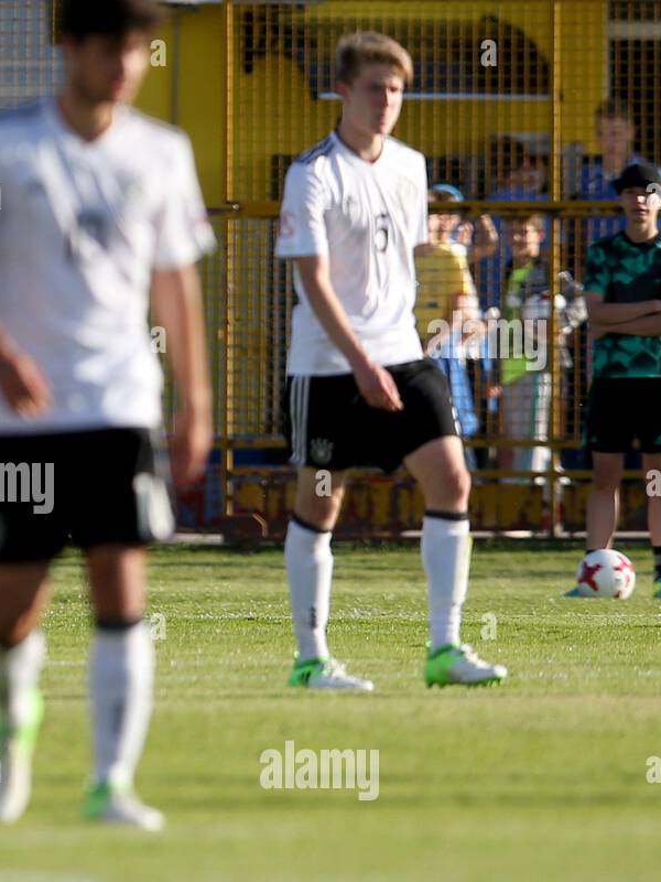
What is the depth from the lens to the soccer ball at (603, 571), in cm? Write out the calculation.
Opposite edges: (577, 574), (635, 574)
True span across the view ≈ 32.9 cm
Span in the image = 635 - 577 = 58 px
Focal length ≈ 2500 px
Depth = focal length * true span / span in the image = 2500 * 32.9 / 58 = 1418.1 cm
